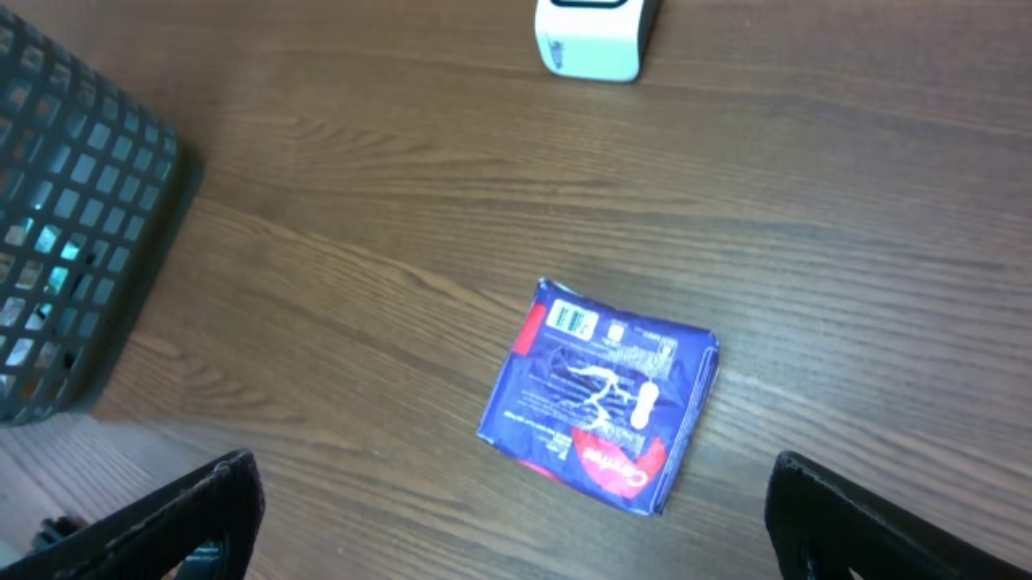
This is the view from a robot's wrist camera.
Quick check: width of the purple packet located at (607, 376)? Give it in inches. Tell me briefly.
Answer:
Around 4.9 in across.
Estimate the camera's range to the purple packet located at (607, 376). Give it in inches. Tell me briefly.
Answer:
I'd estimate 13.2 in.
